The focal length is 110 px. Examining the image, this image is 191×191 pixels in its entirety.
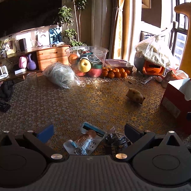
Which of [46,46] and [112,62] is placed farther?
[46,46]

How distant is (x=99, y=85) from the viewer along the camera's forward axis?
53.2cm

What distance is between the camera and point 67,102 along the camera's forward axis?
0.416 m

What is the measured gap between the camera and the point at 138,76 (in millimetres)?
649

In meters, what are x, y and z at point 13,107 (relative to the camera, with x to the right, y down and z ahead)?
(-0.343, 0.049, 0.368)

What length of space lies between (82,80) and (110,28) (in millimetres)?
1328

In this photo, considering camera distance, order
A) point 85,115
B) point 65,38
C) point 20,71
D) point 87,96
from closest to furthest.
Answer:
point 85,115 < point 87,96 < point 20,71 < point 65,38

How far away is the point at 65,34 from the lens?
1.515 meters

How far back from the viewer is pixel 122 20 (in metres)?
1.374

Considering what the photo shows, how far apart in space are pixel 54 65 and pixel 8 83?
0.914 feet

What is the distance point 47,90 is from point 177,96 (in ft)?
1.852

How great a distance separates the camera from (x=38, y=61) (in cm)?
142.2

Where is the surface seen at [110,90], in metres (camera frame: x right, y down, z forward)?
(0.070, -0.024, 0.506)

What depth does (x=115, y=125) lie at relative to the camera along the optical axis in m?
0.337

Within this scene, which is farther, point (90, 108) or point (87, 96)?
point (87, 96)

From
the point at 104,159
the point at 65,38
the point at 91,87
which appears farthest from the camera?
the point at 65,38

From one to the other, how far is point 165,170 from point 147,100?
46.2cm

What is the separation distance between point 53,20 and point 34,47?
0.549m

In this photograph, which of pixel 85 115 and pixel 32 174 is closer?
pixel 32 174

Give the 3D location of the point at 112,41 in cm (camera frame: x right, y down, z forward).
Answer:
(26.4, -81.4, 150.8)

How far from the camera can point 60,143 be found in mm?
271

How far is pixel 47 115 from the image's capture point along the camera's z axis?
35.4 centimetres

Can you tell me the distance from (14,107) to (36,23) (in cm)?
157.8
